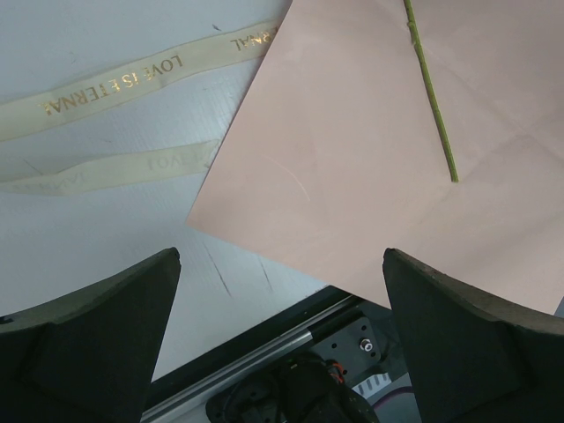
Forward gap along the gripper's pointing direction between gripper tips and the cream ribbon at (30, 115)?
Along the tool axis, the cream ribbon at (30, 115) sits beyond the tool tip by 13.6 centimeters.
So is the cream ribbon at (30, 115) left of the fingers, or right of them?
To reach the cream ribbon at (30, 115), the hand has to go left.
